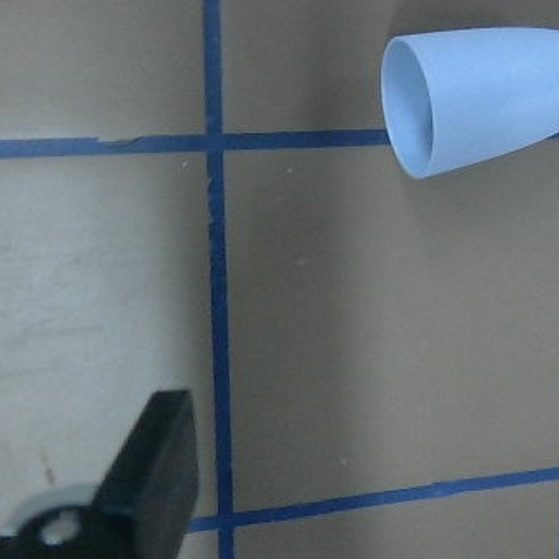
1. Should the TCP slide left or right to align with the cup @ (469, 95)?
Right.
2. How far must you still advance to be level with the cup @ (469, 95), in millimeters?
Around 257 millimeters.
